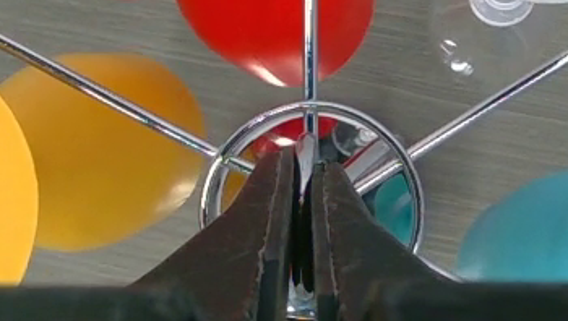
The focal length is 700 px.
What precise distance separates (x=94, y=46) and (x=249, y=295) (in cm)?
48.5

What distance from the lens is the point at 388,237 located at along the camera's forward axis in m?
0.097

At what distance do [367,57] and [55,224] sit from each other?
0.364m

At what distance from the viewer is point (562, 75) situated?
0.503 meters

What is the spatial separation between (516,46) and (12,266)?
427 millimetres

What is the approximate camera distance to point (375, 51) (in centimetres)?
51.5

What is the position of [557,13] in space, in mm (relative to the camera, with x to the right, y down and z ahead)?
(204, -109, 505)

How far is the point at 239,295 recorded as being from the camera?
0.255 ft

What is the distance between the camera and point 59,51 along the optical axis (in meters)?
0.531

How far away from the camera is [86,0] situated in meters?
0.534

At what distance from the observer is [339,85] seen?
51.5 centimetres

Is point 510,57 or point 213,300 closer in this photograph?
point 213,300

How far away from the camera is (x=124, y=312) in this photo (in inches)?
1.38

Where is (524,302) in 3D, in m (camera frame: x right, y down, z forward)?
(0.012, 0.007, 0.034)
